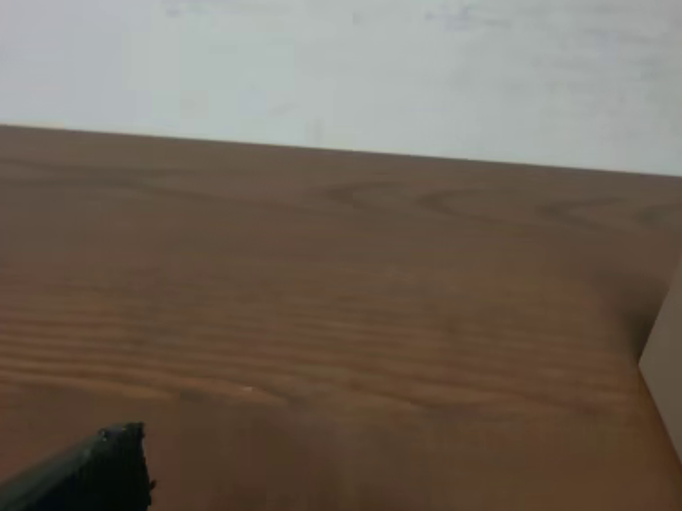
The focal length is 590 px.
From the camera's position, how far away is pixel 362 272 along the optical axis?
0.429 m

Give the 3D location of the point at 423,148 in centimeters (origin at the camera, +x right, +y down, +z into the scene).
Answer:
(8.8, -11.2, 60.6)

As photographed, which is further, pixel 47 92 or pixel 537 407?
pixel 47 92

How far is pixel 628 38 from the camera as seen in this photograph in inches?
20.66

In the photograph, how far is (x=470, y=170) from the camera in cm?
58.6

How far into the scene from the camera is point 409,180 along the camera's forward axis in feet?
1.837

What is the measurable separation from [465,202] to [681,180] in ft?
0.853

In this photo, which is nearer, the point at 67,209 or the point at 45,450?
the point at 45,450

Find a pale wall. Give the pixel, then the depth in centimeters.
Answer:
(376, 8), 53.4 centimeters

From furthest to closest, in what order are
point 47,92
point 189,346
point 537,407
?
point 47,92, point 189,346, point 537,407

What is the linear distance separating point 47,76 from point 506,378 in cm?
52.3

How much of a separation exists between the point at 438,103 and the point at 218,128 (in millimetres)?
225

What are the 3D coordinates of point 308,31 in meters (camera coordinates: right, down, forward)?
(-0.029, -0.210, 0.552)

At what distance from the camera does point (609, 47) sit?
0.532 meters

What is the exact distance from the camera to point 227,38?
562 mm

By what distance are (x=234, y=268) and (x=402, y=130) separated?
0.257 metres

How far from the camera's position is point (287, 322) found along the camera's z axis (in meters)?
0.380

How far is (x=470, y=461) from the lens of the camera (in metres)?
0.291
